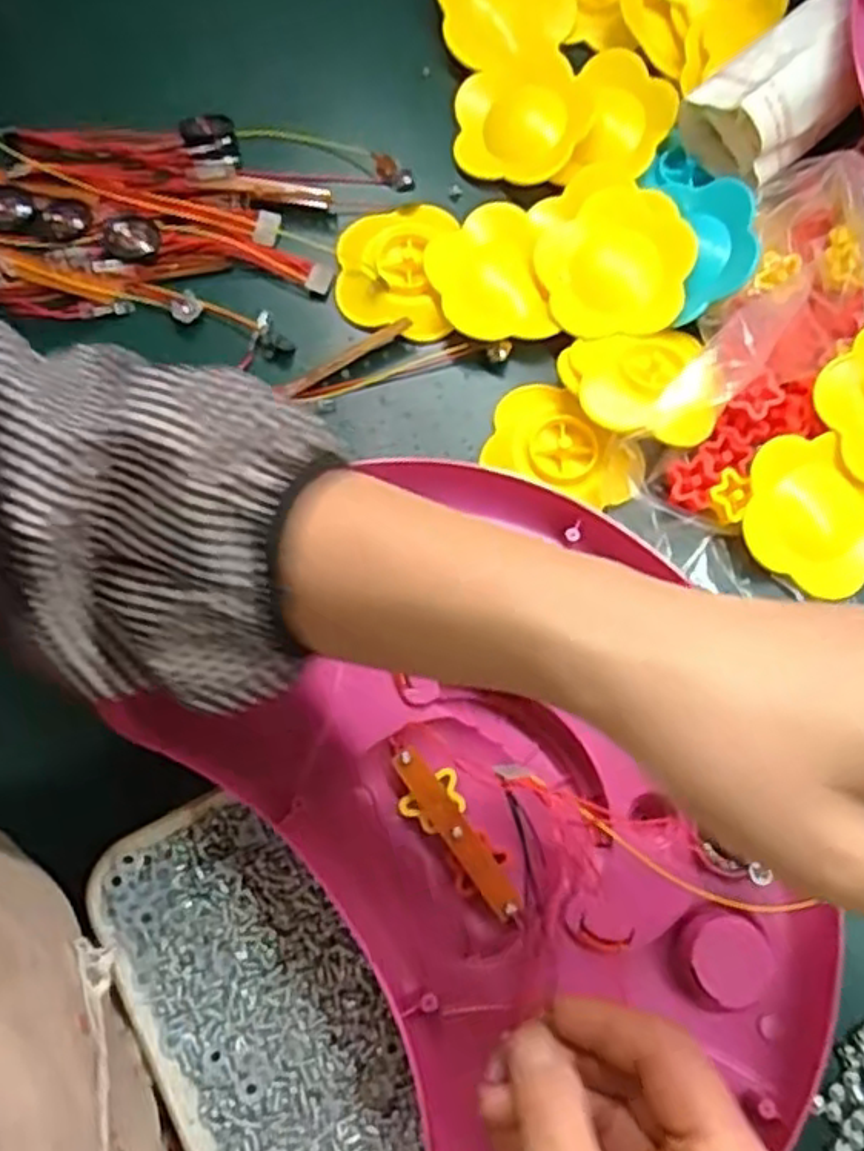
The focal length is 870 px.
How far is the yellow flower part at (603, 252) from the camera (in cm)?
44.6
